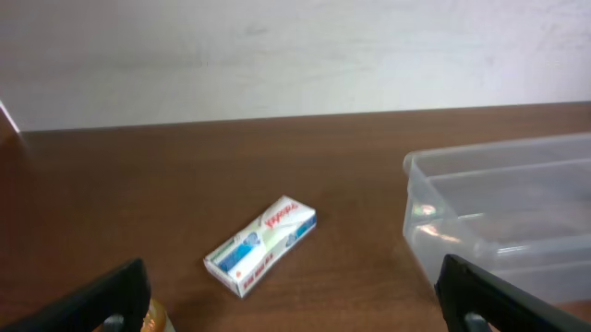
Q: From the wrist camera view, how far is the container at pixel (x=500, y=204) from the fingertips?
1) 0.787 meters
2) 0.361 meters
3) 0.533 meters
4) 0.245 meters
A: 2)
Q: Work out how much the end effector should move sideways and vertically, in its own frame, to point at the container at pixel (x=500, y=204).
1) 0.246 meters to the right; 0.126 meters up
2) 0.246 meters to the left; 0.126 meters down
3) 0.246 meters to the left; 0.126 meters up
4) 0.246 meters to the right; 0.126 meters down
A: 4)
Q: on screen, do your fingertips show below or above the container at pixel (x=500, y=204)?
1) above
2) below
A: 2)
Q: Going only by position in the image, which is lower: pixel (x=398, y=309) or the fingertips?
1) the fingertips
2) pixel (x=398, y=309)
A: 2)
